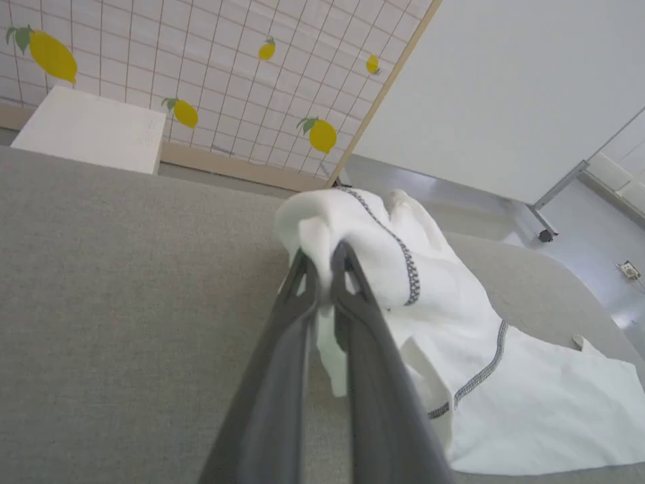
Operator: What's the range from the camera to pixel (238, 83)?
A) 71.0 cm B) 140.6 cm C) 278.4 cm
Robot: A)
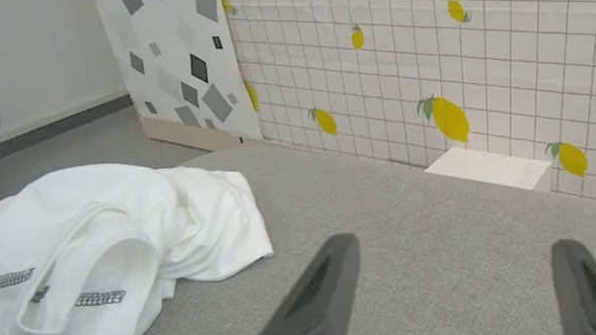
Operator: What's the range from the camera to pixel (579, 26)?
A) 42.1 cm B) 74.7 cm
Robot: B)
